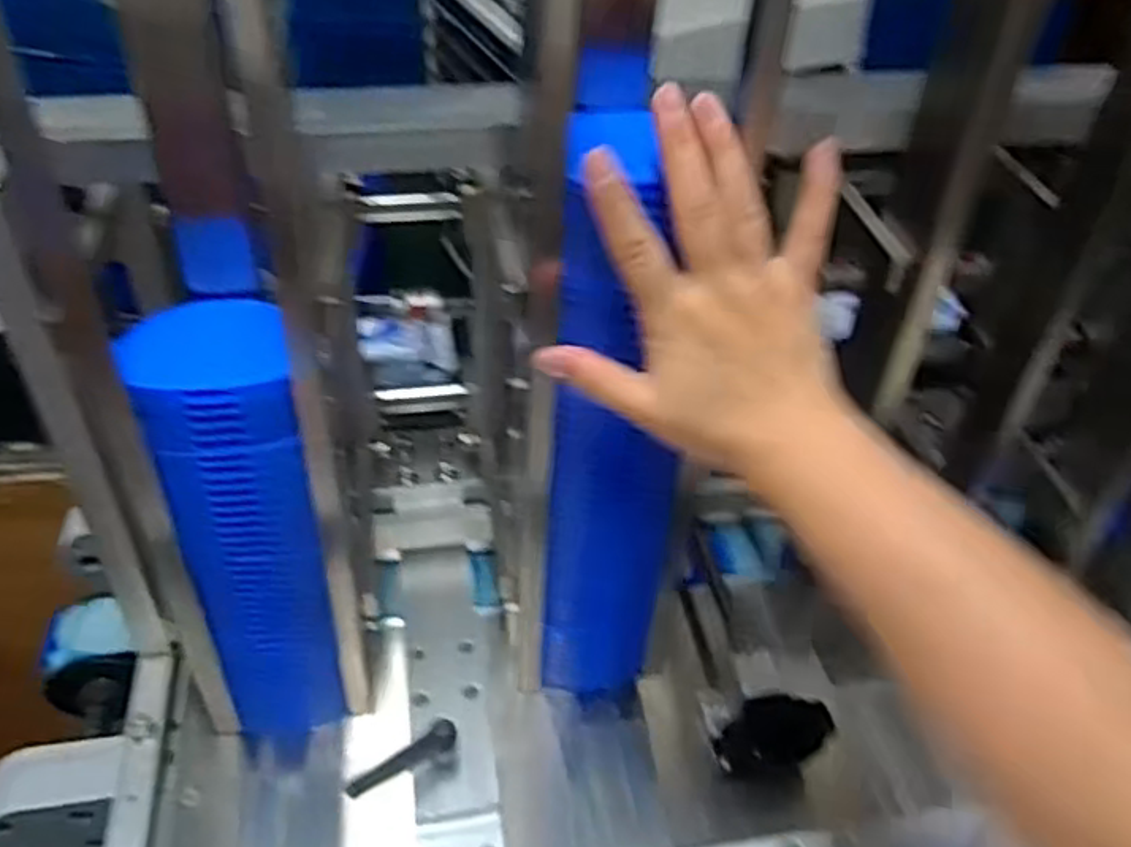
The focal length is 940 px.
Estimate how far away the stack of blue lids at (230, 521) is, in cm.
53.6
